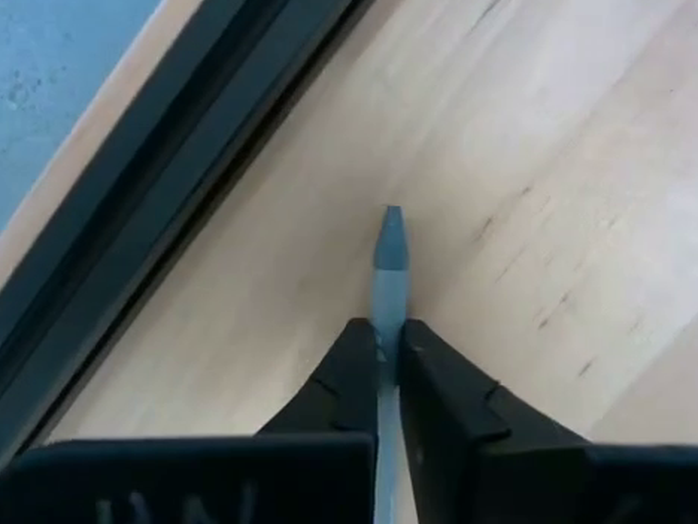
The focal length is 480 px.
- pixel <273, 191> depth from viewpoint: 9.3cm
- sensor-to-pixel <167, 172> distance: 9.1cm
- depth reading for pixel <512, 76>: 8.8cm
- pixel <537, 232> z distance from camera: 9.2cm
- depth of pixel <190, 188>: 9.2cm
